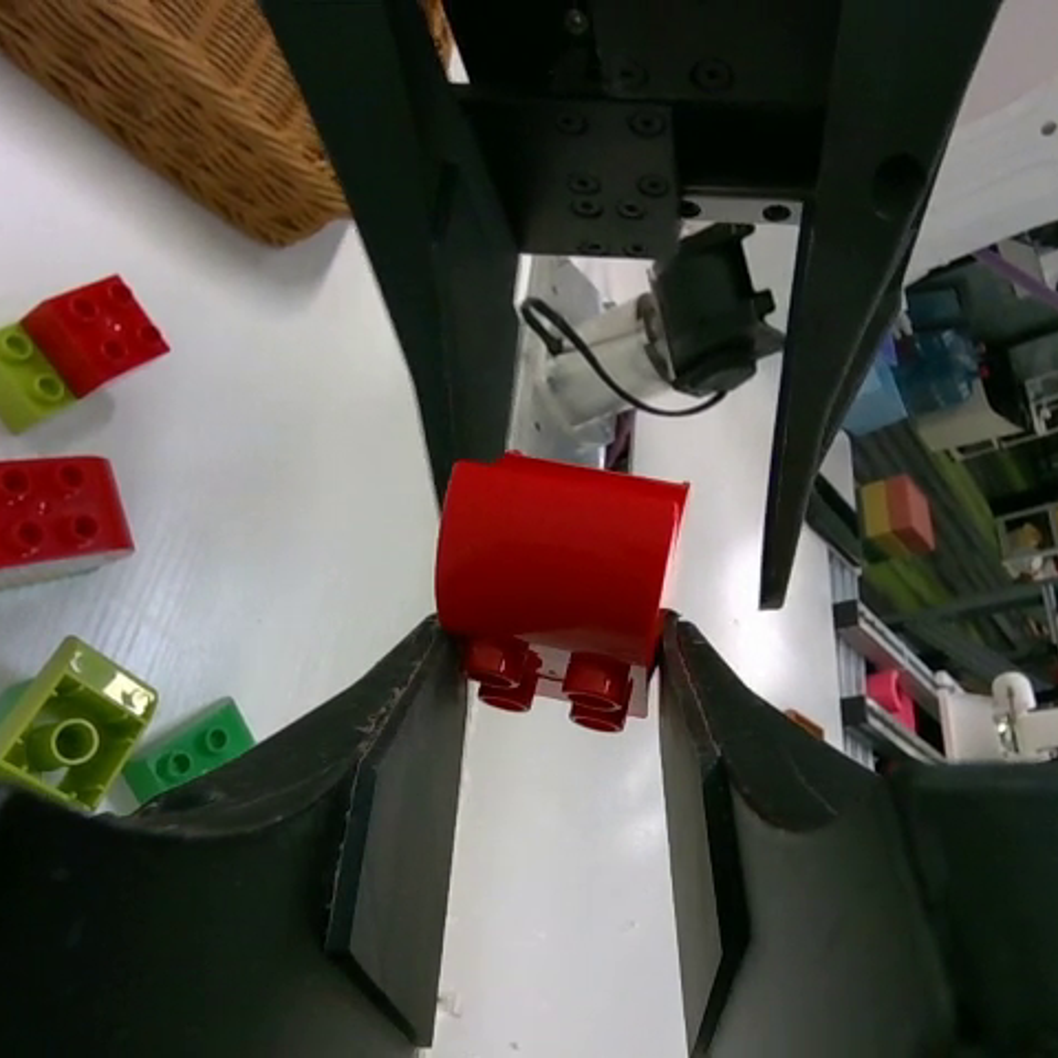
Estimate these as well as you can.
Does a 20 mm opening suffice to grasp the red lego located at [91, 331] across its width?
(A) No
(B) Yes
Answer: A
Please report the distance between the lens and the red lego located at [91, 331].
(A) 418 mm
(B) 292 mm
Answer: B
